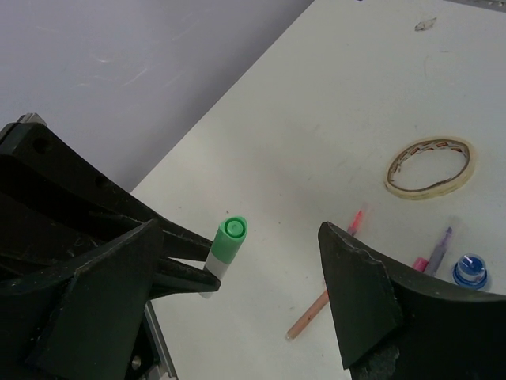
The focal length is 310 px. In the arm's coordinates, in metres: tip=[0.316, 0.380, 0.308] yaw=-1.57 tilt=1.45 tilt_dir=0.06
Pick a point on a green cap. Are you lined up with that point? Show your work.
Green cap: pixel (231, 235)
Going straight down, the gripper lands at: (369, 319)
Offset right in the picture ≈ 0.005 m, ignoring height (the point only appears left of the landing spot because of the viewpoint)
Offset up in the picture ≈ -0.011 m, ignoring height (the point only appears above the landing spot because of the viewpoint)
Picture right, in the arm's axes = (cos(yaw), sin(yaw)) = (cos(-1.57), sin(-1.57)) = (0.001, -1.000)
Picture up, in the arm's axes = (-sin(yaw), cos(yaw)) = (1.000, 0.001)
Move = offset right * picture right + offset up * picture up = 0.005 * (0.001, -1.000) + (-0.011) * (1.000, 0.001) = (-0.011, -0.005) m
Target = tip + move = (0.316, 0.380) + (-0.011, -0.005) = (0.305, 0.375) m
Length of the move = sqrt((-0.011)^2 + (-0.005)^2) = 0.012 m
Lined up (within 0.02 m)? 0.012 < 0.02, so yes
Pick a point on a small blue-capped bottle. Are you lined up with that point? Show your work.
Small blue-capped bottle: pixel (470, 269)
Going straight down, the gripper lands at: (369, 319)
Offset right in the picture ≈ 0.101 m
Offset up in the picture ≈ 0.007 m
Picture right, in the arm's axes = (cos(yaw), sin(yaw)) = (cos(-1.57), sin(-1.57)) = (0.001, -1.000)
Picture up, in the arm's axes = (-sin(yaw), cos(yaw)) = (1.000, 0.001)
Move = offset right * picture right + offset up * picture up = 0.101 * (0.001, -1.000) + 0.007 * (1.000, 0.001) = (0.007, -0.101) m
Target = tip + move = (0.316, 0.380) + (0.007, -0.101) = (0.323, 0.279) m
Length of the move = sqrt(0.007^2 + (-0.101)^2) = 0.101 m
Lined up (within 0.02 m)? 0.101 >= 0.02, so no
